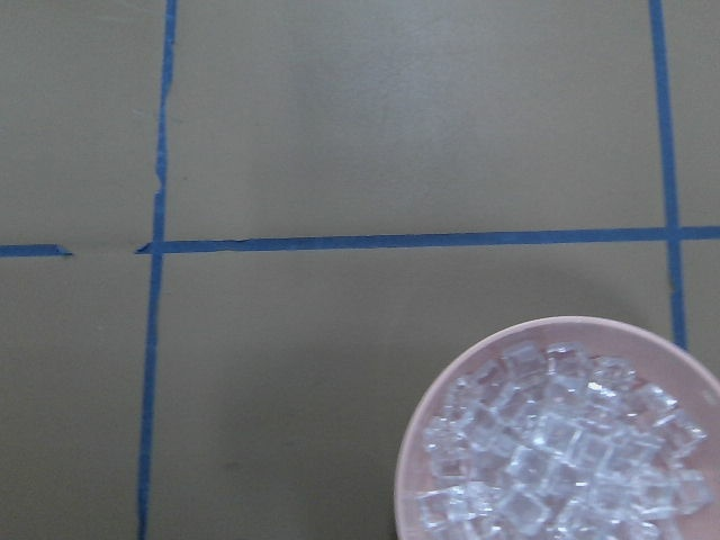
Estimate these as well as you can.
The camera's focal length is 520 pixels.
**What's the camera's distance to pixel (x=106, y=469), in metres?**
0.408 m

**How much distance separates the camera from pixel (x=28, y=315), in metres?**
0.429 m

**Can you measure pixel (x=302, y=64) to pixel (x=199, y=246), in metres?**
0.174 m

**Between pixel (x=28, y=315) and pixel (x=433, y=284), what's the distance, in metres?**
0.333 m

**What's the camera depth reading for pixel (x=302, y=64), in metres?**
0.436 m

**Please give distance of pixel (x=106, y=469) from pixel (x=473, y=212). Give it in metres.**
0.352 m

